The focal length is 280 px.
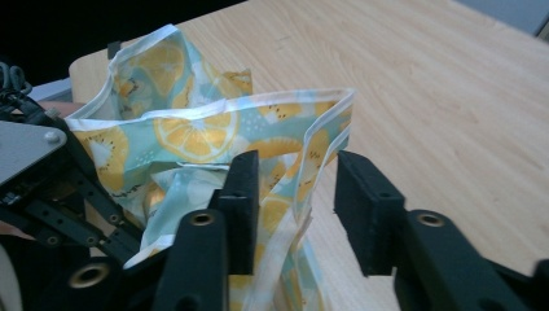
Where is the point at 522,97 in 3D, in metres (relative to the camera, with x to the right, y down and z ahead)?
(0.286, -0.066, 0.322)

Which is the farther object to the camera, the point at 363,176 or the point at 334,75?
the point at 334,75

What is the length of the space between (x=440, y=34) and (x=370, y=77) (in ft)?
0.476

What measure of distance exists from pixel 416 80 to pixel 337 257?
0.249 metres

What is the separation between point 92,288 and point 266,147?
10.5 centimetres

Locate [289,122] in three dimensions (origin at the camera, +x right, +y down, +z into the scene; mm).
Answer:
(8, -17, 143)

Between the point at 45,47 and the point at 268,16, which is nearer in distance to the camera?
the point at 268,16

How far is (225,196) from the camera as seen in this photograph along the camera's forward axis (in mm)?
74

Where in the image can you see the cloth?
(214, 136)

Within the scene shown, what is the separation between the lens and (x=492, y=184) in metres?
0.261

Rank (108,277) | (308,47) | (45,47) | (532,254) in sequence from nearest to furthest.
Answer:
(108,277), (532,254), (308,47), (45,47)

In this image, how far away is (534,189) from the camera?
0.255m

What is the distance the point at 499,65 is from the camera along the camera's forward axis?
0.357 metres

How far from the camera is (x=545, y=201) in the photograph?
24.7 cm

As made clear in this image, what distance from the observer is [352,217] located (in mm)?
87

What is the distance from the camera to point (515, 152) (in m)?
0.279

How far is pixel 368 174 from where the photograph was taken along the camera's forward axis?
86 mm

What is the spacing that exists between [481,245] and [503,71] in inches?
9.64
